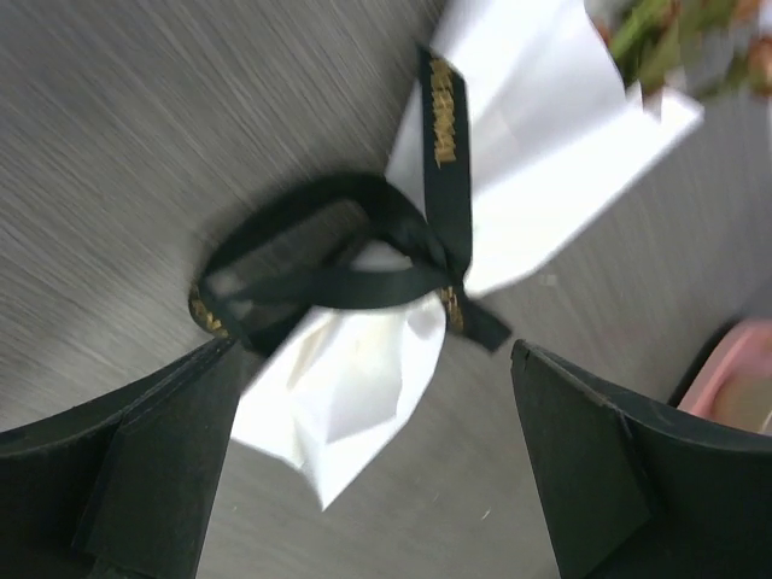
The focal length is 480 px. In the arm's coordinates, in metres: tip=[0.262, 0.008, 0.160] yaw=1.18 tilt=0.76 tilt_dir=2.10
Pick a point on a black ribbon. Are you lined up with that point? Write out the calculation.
Black ribbon: pixel (436, 240)
Going straight down, the gripper lands at: (251, 259)
Gap right in the picture ≈ 0.078 m
Gap up in the picture ≈ 0.015 m
Picture right, in the arm's axes = (cos(yaw), sin(yaw)) = (cos(1.18), sin(1.18)) = (0.381, 0.925)
Picture up, in the arm's axes = (-sin(yaw), cos(yaw)) = (-0.925, 0.381)
Move = gap right · picture right + gap up · picture up = 0.078 · (0.381, 0.925) + 0.015 · (-0.925, 0.381) = (0.016, 0.078) m
Goal = tip + move = (0.262, 0.008) + (0.016, 0.078) = (0.278, 0.086) m
Distance to move = √(0.016² + 0.078²) = 0.080 m
Lined up (within 0.02 m)? 0.080 ≥ 0.02, so no
